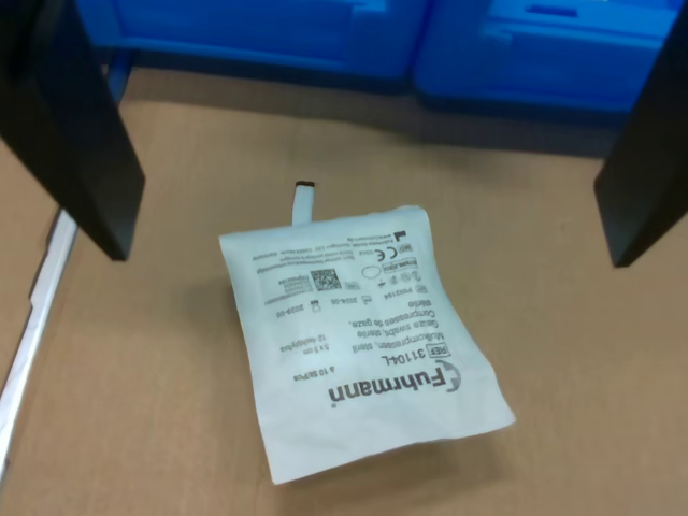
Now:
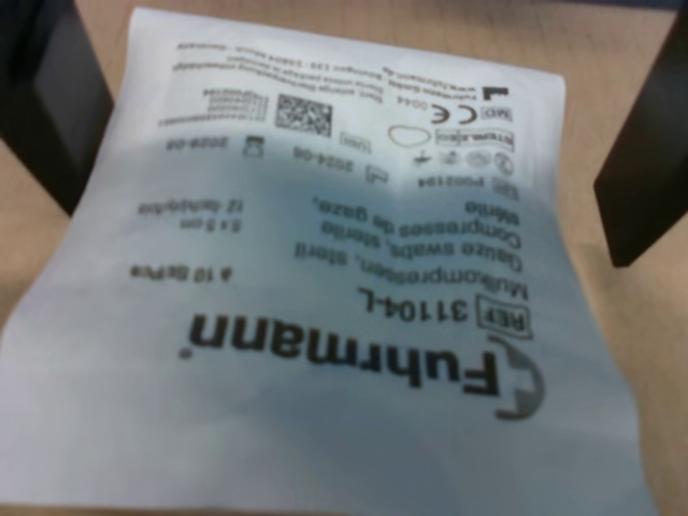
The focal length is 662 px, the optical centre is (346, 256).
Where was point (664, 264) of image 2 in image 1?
[531, 327]
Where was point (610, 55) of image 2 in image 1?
[526, 189]
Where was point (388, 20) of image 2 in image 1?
[395, 165]
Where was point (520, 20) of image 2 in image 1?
[475, 164]
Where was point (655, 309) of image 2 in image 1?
[520, 351]
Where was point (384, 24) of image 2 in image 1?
[392, 167]
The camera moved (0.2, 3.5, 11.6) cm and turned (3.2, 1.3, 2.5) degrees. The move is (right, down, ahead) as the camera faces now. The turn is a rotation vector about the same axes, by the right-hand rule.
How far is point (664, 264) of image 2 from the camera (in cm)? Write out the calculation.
Match in image 1: (531, 327)
Lens distortion: small
With the camera's turn undone = (531, 327) rotated by (-3.2, -1.3, -2.5) degrees = (520, 356)
Shift in x = 520 - 664 = -144 px
Pixels from centre = 520 - 346 = 174 px
Depth = (focal length · move right - pixels from centre · move ahead) / shift = (662 · 0.2 - 174 · 11.6) / (-144) = (132.4 - 2018.4) / (-144) = -1886 / (-144) = 13.1 cm
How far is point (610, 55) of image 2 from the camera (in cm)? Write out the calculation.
Match in image 1: (526, 189)
Lens distortion: small
With the camera's turn undone = (526, 189) rotated by (-3.2, -1.3, -2.5) degrees = (507, 219)
Shift in y = 219 - 55 = 164 px
Pixels from centre = 219 - 256 = -37 px
Depth = (focal length · move down - pixels from centre · move ahead) / shift = (662 · 3.5 - (-37) · 11.6) / 164 = (2317 - (-429.2)) / 164 = 2746.2 / 164 = 16.7 cm
